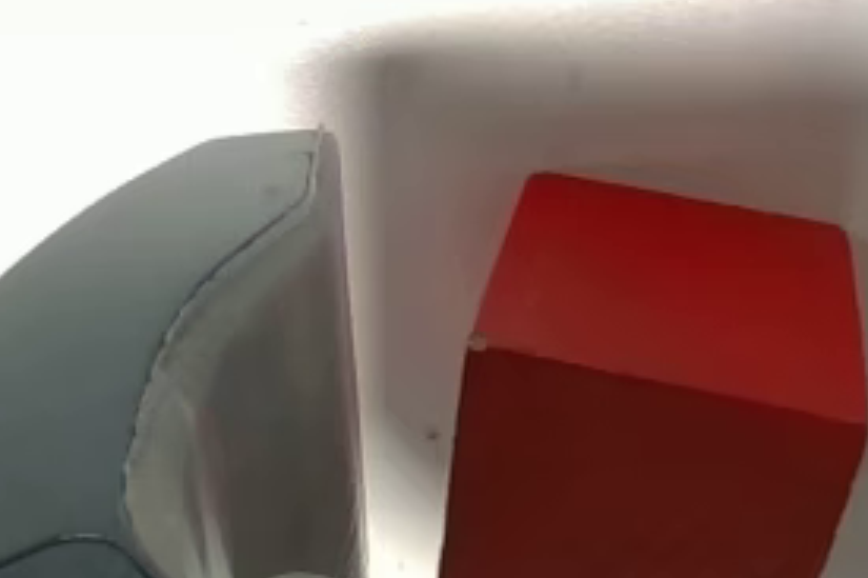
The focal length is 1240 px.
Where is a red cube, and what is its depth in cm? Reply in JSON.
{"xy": [661, 437], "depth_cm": 12.6}
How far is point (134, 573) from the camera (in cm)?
7.2
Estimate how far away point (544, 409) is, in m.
0.13
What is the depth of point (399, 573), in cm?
20.2
